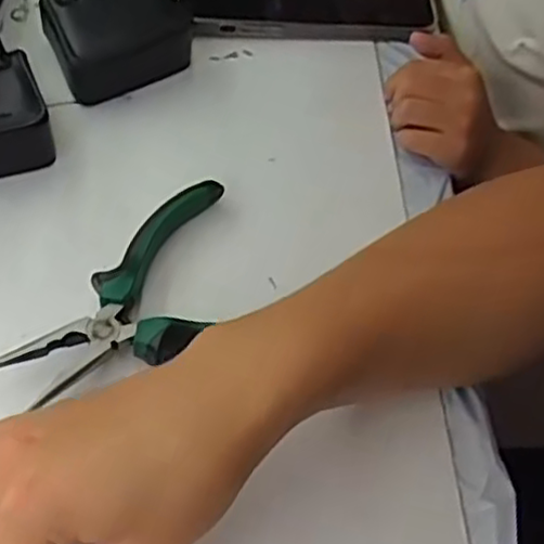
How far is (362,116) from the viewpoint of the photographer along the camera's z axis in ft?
1.516

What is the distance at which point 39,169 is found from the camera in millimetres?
403

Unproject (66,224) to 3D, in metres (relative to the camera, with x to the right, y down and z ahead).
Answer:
(-0.109, -0.024, 0.384)

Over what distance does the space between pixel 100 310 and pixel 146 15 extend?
0.629 feet

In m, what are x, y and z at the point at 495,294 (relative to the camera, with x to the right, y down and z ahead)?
(0.087, 0.010, 0.309)

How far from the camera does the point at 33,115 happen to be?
0.381 m

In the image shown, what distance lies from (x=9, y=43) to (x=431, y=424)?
339 millimetres

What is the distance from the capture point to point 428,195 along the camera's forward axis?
1.423ft

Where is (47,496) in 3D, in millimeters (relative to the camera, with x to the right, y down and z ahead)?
(-74, 74, 230)

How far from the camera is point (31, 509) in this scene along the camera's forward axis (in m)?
0.229

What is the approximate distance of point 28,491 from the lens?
9.04 inches

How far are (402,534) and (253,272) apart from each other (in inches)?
5.82

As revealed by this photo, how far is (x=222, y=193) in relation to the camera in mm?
400

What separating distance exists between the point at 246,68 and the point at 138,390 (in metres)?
0.268

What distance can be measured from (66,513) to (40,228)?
190 millimetres

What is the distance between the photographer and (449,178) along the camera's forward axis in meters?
0.433

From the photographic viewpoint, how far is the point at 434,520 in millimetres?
322
